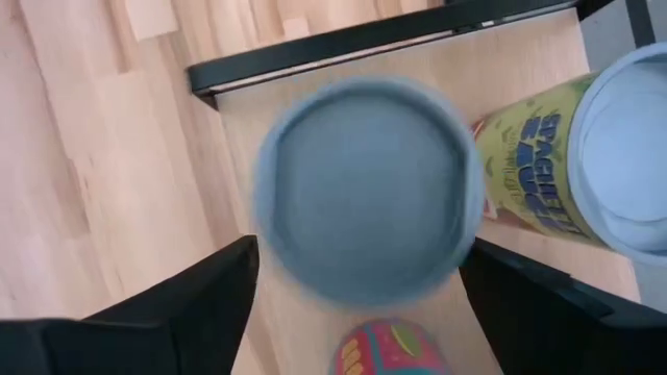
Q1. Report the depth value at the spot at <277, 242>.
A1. 3.9 in

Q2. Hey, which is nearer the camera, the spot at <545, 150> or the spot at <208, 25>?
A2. the spot at <545, 150>

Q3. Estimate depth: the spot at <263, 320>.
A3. 13.0 in

